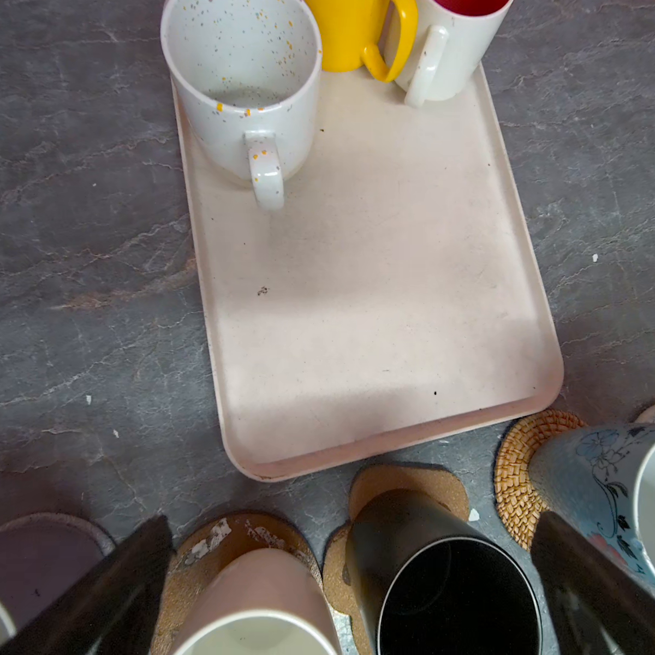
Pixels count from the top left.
- fingertip-to-speckled white mug at (241, 48) distance: 29.7 centimeters
- the yellow mug at (350, 21) side-to-side offset from the fingertips: Right: 0.3 centimeters
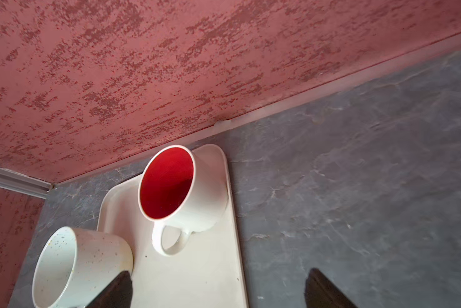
- fingertip-to-speckled mug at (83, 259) distance: 22.9 centimeters
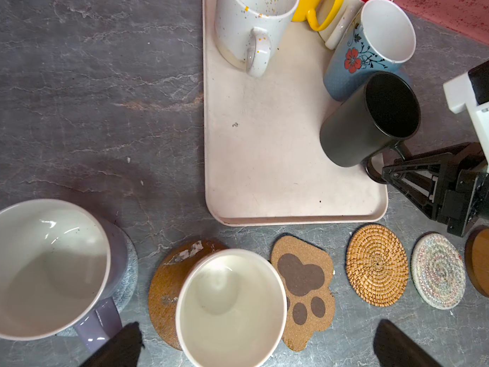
- fingertip-to-black mug at (386, 118) distance: 33.0 centimeters
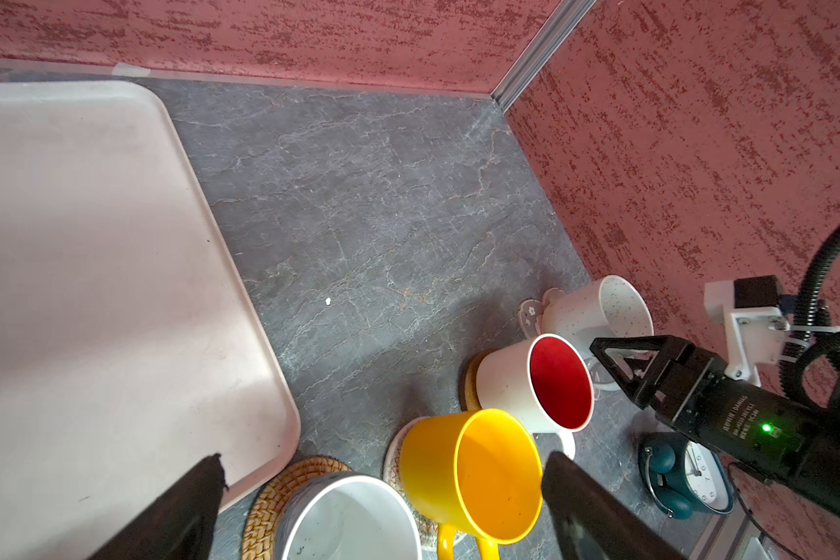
- fingertip-to-red-lined cup distance: 24.0 centimeters
